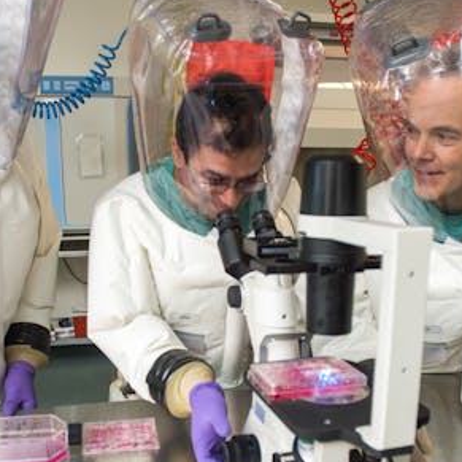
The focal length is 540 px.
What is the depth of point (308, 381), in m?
0.618
